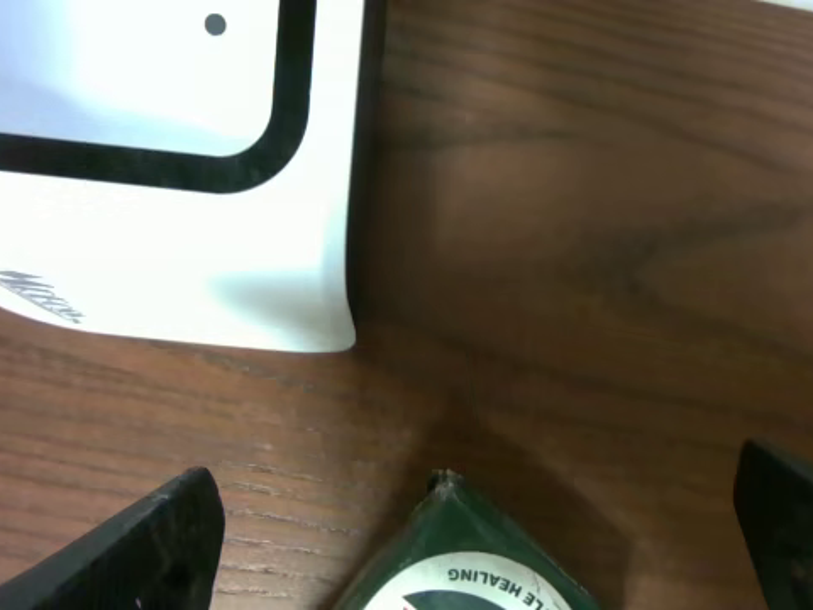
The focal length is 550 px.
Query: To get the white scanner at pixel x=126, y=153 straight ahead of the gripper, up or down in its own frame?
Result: Up.
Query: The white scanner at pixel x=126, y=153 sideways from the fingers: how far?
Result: Left by 5.9cm.
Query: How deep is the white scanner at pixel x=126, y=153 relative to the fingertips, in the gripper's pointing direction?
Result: 2.6cm.
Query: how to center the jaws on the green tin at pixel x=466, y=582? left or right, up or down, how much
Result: Right by 0.1cm; down by 3.6cm.
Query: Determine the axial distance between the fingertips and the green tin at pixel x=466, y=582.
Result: 1.4cm.
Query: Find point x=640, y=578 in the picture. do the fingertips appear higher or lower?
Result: Higher.
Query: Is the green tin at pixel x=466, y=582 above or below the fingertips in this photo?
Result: Below.
